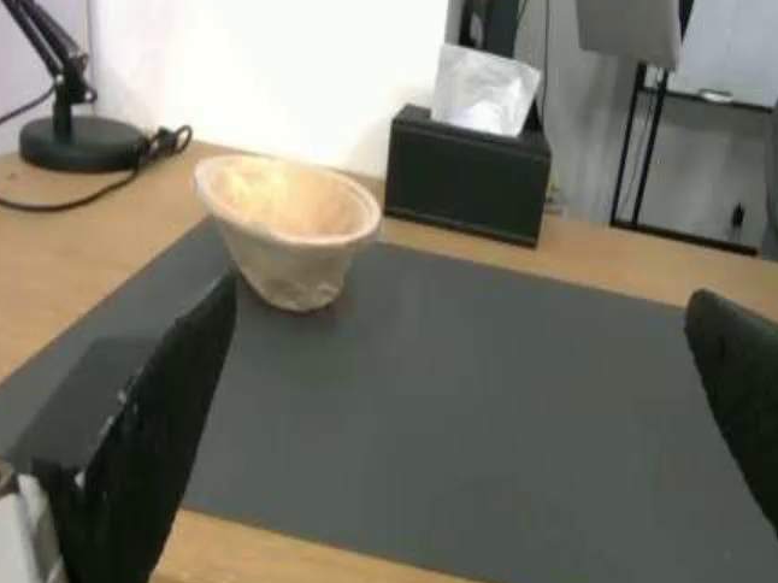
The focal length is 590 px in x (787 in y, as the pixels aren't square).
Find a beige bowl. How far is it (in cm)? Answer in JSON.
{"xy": [301, 246], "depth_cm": 43.2}
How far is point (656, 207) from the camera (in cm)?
299.2
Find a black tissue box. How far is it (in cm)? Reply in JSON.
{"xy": [465, 180], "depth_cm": 72.7}
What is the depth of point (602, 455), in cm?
39.8
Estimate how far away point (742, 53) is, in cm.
265.8
